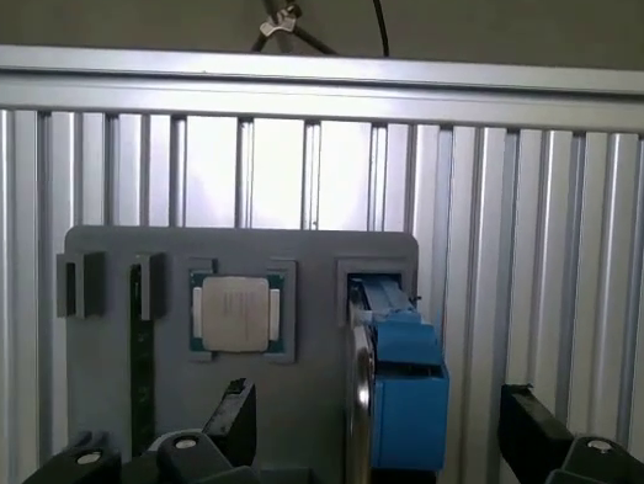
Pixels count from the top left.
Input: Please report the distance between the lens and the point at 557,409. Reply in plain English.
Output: Close to 29.1 cm.
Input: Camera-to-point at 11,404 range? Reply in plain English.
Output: Roughly 30.0 cm.
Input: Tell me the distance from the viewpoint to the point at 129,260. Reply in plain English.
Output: The point at 129,260 sits about 28.1 cm away.
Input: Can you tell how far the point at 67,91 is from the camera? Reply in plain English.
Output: It's 28.8 cm away.
